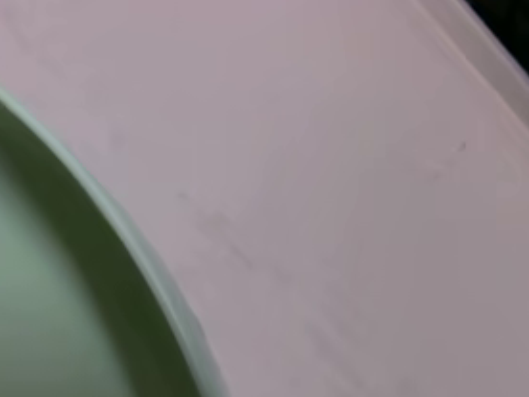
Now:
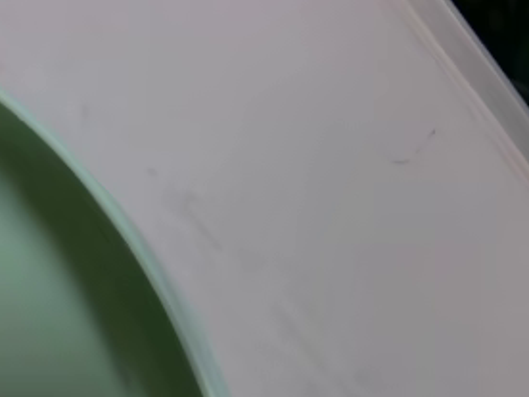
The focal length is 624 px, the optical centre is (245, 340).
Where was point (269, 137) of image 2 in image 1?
[296, 155]
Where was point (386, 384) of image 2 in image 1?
out of view
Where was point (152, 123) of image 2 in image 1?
[180, 148]
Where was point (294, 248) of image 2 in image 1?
[325, 264]
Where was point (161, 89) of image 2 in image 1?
[188, 114]
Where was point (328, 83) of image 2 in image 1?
[353, 99]
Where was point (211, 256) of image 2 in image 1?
[243, 275]
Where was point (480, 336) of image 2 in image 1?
[519, 346]
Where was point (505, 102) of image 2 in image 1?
out of view
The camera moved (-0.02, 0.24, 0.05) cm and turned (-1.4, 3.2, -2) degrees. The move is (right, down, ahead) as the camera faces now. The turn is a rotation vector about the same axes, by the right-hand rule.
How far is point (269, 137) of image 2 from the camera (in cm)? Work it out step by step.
Match in image 1: (296, 155)
Lens distortion: small
Without the rotation = (296, 155) rotated by (1.4, -3.2, 2) degrees = (268, 140)
Parallax in y = 140 - 137 = 3 px, too small to triangulate
Estimated depth ≈ 45.9 cm
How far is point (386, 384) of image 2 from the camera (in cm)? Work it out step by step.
Match in image 1: out of view, so can't triangulate
Estimated depth ≈ 52.4 cm
